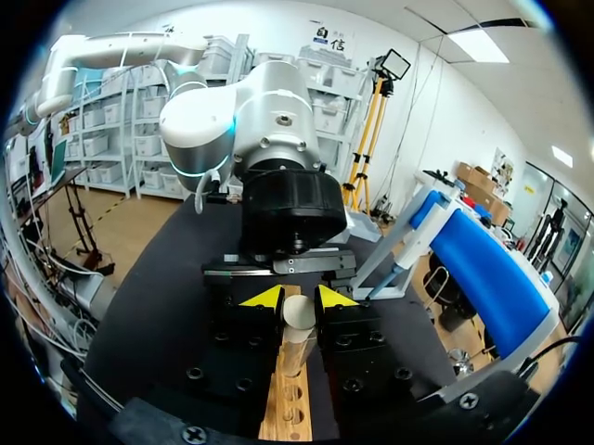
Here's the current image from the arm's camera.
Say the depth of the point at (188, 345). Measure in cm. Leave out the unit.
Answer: 22.6
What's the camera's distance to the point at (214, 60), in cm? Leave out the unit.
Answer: 120.9
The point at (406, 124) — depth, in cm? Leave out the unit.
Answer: 207.3
